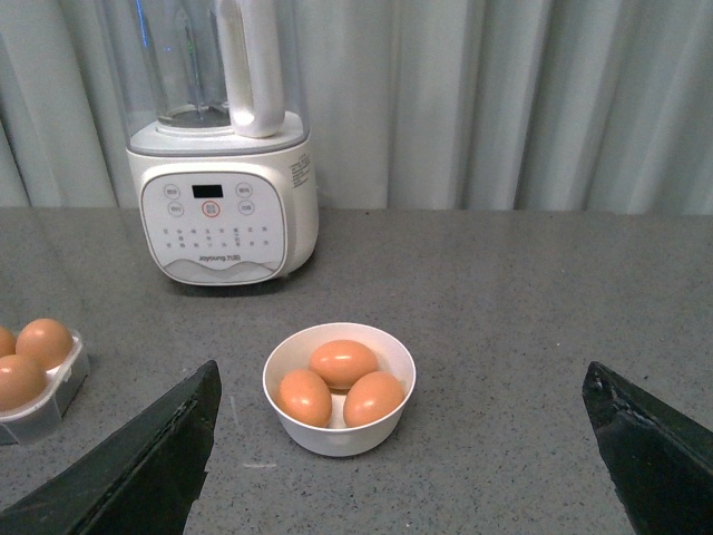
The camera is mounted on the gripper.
Question: distance camera the spot at pixel [560, 66]
Answer: ~66.5 centimetres.

Question: Compute the norm of the vector from the spot at pixel [5, 272] to the spot at pixel [396, 115].
Answer: ~58.7 centimetres.

Question: please estimate depth for the spot at pixel [527, 290]
Answer: ~53.0 centimetres.

Question: Say the depth of the spot at pixel [1, 86].
Answer: ~65.4 centimetres.

Question: Give the depth of the spot at pixel [617, 235] relative to the camera.
Answer: ~65.5 centimetres.

Question: How far off is the spot at pixel [396, 115] from whoever took this picture?
Answer: ~68.1 centimetres.

Question: Measure the spot at pixel [1, 86] to the spot at pixel [407, 67], straight line.
Answer: ~60.1 centimetres.

Question: What distance is the spot at pixel [5, 272] from the camera at?
Answer: ~58.2 centimetres.

